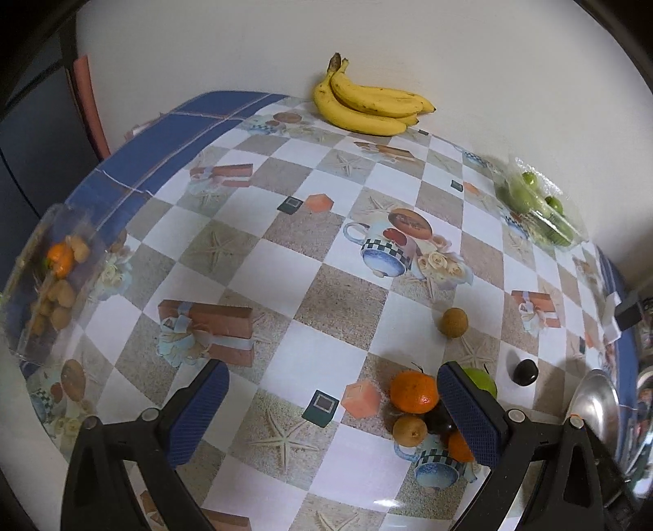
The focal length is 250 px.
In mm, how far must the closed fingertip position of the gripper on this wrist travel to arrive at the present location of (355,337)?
77

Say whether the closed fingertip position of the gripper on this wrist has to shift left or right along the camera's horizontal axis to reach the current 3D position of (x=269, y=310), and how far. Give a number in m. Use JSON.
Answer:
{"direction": "left", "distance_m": 0.051}

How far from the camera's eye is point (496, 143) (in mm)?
356

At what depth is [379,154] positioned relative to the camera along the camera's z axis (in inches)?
13.08

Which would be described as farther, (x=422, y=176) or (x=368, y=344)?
(x=422, y=176)

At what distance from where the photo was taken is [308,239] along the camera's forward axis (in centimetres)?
24.5

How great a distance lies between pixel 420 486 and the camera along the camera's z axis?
0.147 metres

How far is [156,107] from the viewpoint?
20.41 inches

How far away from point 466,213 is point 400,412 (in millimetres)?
265

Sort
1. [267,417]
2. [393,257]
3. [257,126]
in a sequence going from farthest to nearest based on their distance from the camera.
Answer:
[257,126] > [393,257] > [267,417]

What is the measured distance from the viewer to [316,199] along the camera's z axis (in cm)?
27.1

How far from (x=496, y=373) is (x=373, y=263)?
16.9cm

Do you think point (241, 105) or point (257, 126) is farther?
point (241, 105)

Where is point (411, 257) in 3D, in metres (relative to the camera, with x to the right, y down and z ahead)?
(0.083, -0.031, 0.247)

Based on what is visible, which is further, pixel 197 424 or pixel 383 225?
pixel 383 225

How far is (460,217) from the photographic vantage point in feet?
0.946

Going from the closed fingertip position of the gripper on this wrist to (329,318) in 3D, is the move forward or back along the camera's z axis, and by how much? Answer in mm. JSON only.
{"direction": "forward", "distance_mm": 79}

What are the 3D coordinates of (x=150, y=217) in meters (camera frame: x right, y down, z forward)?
(-0.221, -0.086, 0.241)

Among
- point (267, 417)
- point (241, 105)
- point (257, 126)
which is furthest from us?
point (241, 105)

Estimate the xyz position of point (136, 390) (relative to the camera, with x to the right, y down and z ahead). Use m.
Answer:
(-0.170, 0.089, 0.156)

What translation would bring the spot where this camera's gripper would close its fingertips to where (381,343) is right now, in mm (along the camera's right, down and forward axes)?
(43, 12, 74)

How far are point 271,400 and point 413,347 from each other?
0.412ft

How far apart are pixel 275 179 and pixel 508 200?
14.67 inches

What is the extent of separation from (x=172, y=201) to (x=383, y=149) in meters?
0.311

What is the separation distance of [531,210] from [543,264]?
93 mm

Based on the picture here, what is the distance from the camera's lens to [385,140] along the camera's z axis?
0.364 meters

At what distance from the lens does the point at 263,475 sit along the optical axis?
0.473 ft
